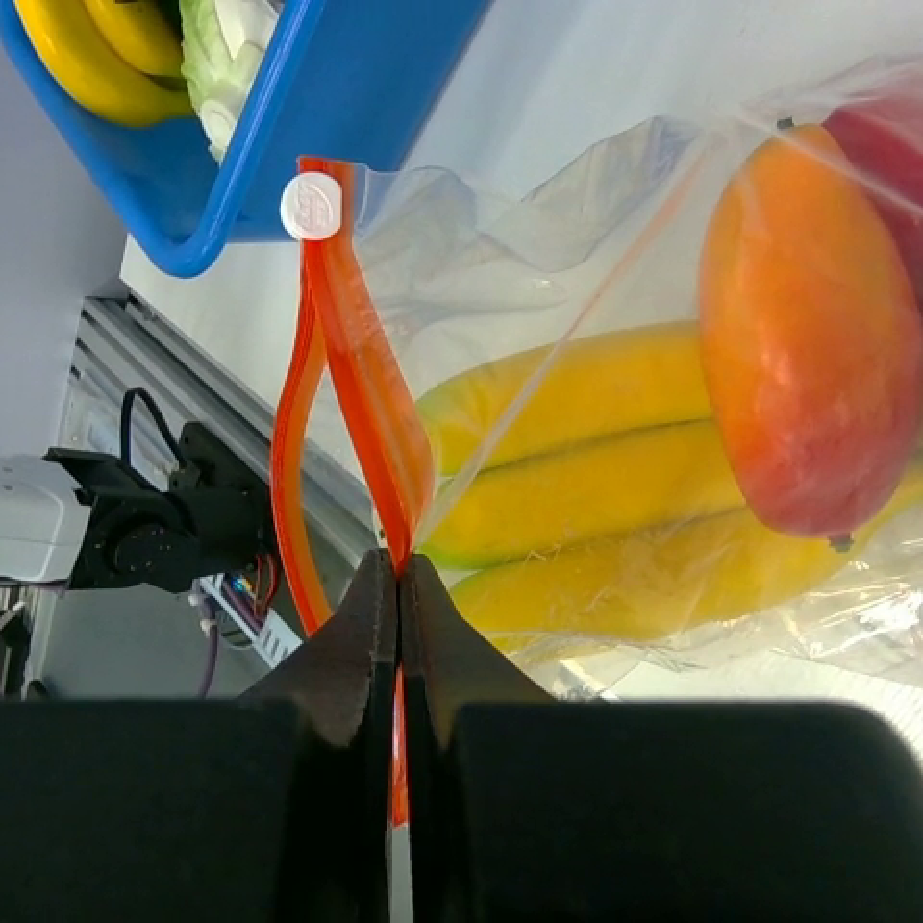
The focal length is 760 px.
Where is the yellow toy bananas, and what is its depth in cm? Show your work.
Pixel: (593, 483)
Opposite edges: (568, 450), (588, 538)
Apparent size = √((588 - 568)² + (538 - 450)²) = 90 px
Real size ≈ 3.0 cm
Depth = focal length × real size / apparent size = 760 × 3.0 / 90 = 25.3 cm
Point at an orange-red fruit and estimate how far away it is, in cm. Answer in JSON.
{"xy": [804, 368], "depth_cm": 21.2}
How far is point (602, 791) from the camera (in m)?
0.032
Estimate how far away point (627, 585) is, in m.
0.254
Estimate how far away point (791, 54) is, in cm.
29.6
